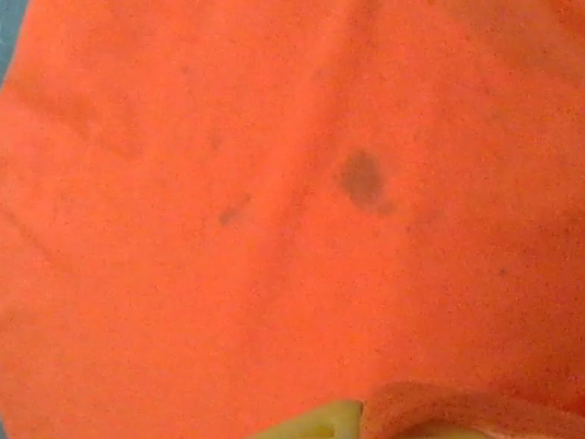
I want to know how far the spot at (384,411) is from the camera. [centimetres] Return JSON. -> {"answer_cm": 8.3}
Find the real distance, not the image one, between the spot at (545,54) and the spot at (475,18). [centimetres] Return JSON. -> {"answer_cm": 3.1}
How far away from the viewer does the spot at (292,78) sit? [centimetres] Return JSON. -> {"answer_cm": 26.9}
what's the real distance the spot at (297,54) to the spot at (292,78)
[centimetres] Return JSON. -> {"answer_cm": 1.1}
